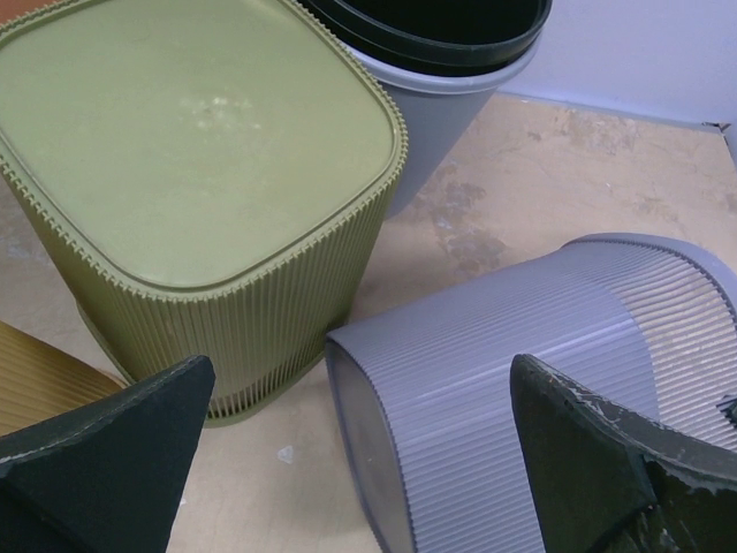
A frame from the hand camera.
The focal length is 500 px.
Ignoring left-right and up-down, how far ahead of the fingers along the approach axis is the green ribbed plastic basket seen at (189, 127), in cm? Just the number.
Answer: 16.1
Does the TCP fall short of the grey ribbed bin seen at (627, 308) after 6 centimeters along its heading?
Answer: yes
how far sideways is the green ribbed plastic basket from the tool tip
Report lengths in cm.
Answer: left 10.1
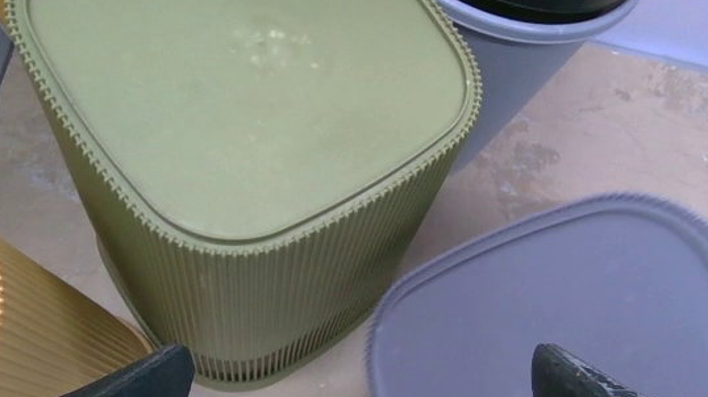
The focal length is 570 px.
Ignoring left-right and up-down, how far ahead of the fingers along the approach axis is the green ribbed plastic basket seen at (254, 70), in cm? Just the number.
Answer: 17.3
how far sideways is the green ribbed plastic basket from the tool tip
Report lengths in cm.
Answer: left 6.0
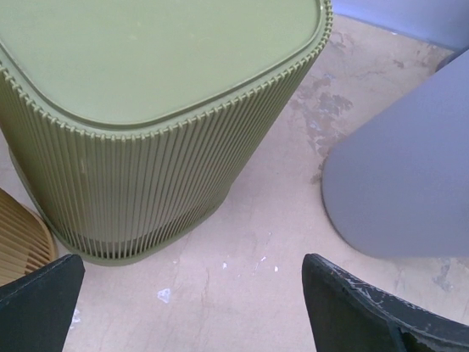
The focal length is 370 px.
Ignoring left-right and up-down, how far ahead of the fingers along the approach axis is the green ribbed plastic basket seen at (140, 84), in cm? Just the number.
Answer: 8.0
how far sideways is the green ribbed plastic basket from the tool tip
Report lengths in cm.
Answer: left 2.8
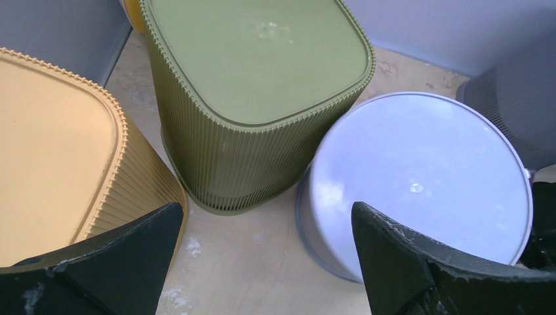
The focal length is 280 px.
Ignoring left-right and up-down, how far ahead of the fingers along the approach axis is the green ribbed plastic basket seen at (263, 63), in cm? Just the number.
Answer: 15.5
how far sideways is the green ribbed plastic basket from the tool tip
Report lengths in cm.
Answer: left 1.0
